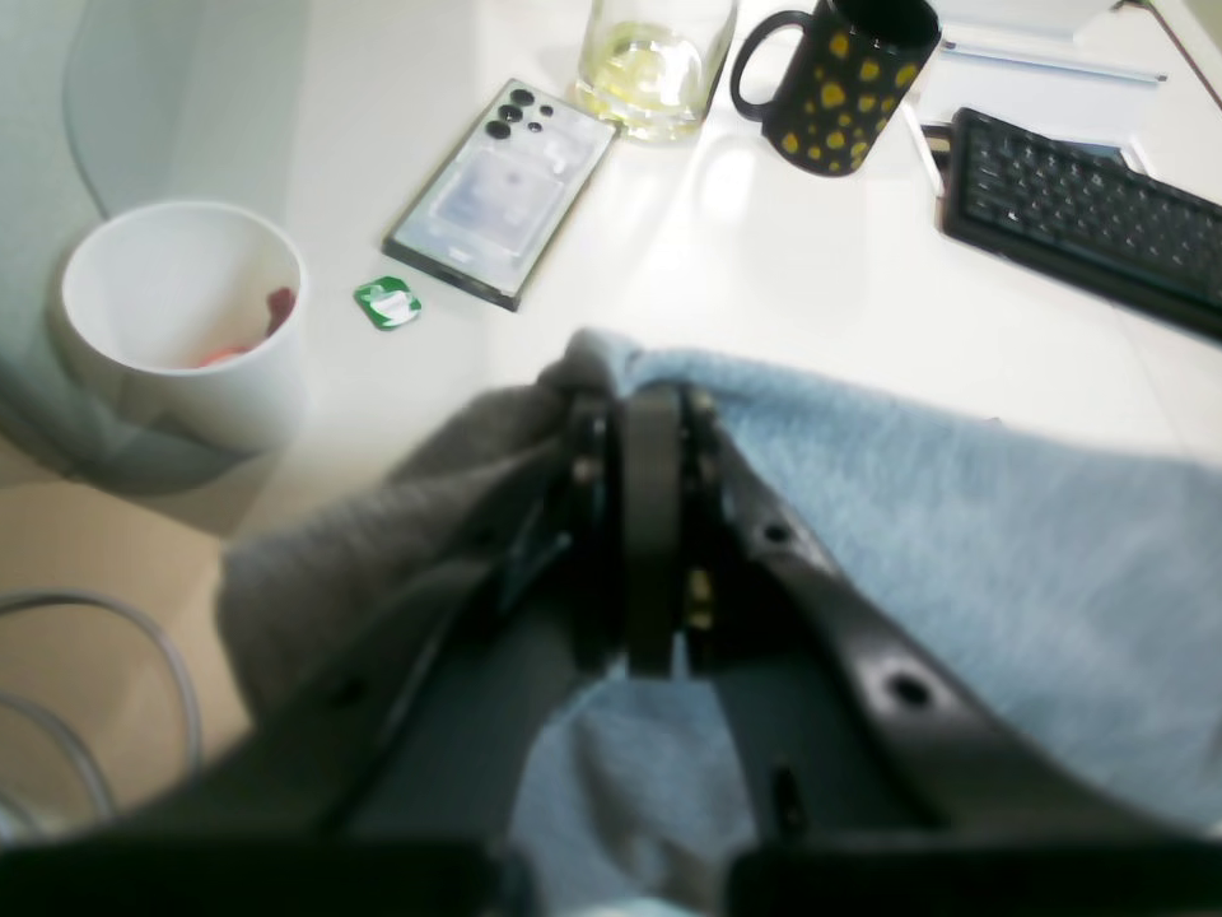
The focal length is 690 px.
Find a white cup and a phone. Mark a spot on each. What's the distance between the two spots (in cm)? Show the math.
White cup: at (180, 319), depth ≈ 29.2 cm
Phone: at (503, 190), depth ≈ 41.6 cm
Gap in the image plane ≈ 15.3 cm
Depth gap = 41.6 − 29.2 = 12.4 cm
Straight-line distance = √(gap in the image plane² + depth gap²) = √(15.3² + 12.4²) = 19.7 cm
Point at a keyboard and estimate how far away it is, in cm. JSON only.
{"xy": [1186, 254], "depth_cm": 52.2}
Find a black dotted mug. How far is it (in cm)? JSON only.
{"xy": [840, 82], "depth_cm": 43.2}
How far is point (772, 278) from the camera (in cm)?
43.5
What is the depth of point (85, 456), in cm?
29.9
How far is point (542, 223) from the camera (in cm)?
41.2
